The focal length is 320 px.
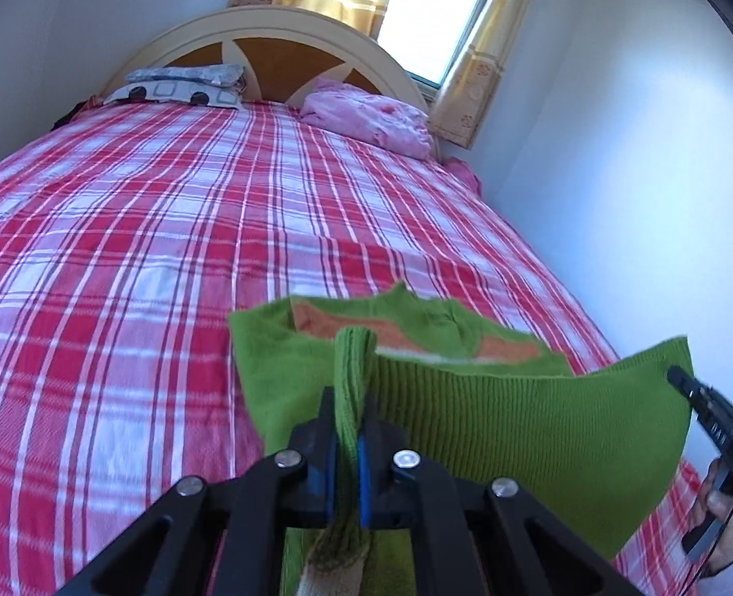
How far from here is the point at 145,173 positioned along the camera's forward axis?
0.410 metres

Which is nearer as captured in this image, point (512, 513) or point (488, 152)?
point (512, 513)

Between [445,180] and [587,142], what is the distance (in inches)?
45.71

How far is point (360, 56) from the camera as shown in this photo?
1239 mm

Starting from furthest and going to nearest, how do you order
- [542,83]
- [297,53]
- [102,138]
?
[542,83] → [297,53] → [102,138]

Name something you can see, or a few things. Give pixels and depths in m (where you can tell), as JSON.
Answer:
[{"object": "patterned pillow", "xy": [186, 86], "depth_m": 0.893}, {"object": "bed", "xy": [123, 232], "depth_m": 0.284}, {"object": "arched headboard", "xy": [279, 29]}, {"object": "small sweater", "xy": [513, 419]}]

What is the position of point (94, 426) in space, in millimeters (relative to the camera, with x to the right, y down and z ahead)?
(-179, 82, 142)

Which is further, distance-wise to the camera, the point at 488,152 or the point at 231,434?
the point at 488,152

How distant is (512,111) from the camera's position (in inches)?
65.79

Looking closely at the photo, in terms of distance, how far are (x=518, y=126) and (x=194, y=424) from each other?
230.9 centimetres

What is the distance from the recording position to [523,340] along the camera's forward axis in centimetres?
41.5

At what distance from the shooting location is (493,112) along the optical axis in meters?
1.651

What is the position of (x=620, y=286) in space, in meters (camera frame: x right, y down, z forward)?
(1.288, -0.082, 1.245)

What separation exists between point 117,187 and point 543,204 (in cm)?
207.3

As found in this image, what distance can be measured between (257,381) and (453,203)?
82.1cm

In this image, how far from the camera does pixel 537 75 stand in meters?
1.514

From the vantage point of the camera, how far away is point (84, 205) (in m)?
0.292

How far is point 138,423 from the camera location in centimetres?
16.0
